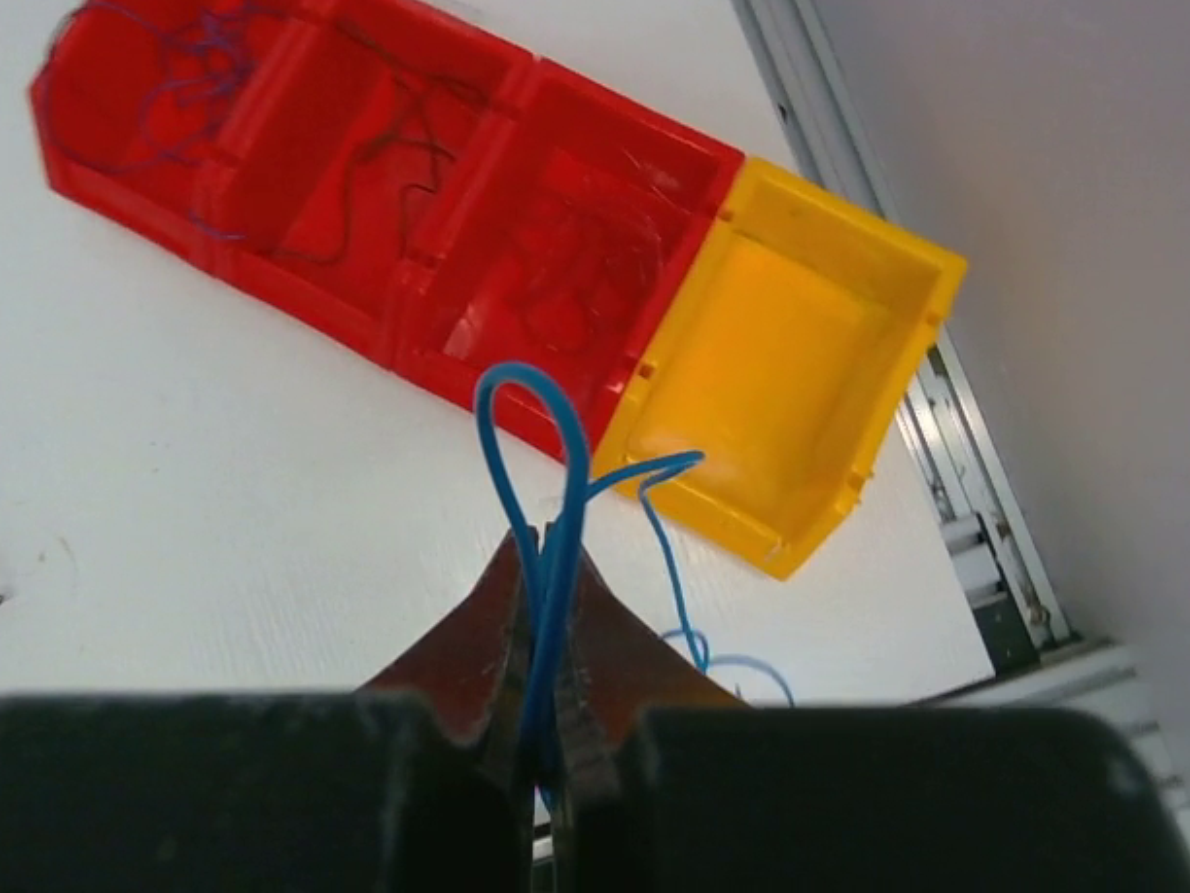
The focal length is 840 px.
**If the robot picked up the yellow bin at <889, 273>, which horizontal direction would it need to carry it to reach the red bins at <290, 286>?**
left

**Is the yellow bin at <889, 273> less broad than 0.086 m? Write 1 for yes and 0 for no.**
0

